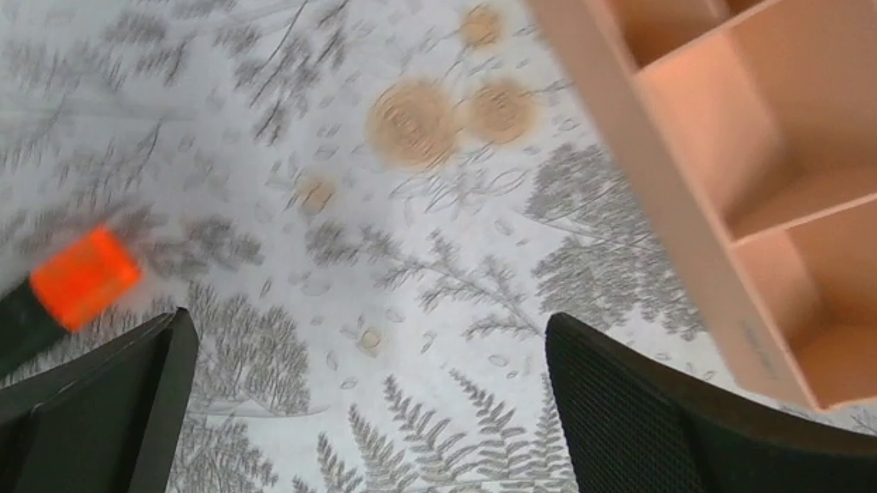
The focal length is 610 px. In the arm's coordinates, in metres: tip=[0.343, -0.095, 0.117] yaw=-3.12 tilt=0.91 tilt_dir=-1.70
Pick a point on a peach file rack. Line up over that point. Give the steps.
Peach file rack: pixel (718, 14)
Going straight down, the gripper lands at: (323, 292)
Error right in the image: about 0.137 m
Error up in the image: about 0.104 m
Image right, in the arm's axes = (cos(yaw), sin(yaw)) = (cos(-3.12), sin(-3.12)) = (-1.000, -0.022)
Image up, in the arm's axes = (-sin(yaw), cos(yaw)) = (0.022, -1.000)
Move = error right * image right + error up * image up = 0.137 * (-1.000, -0.022) + 0.104 * (0.022, -1.000) = (-0.135, -0.107) m
Target = tip + move = (0.343, -0.095) + (-0.135, -0.107) = (0.208, -0.202) m
Distance to move = sqrt((-0.135)^2 + (-0.107)^2) = 0.172 m
Already lined up (within 0.02 m)? 0.172 >= 0.02, so no
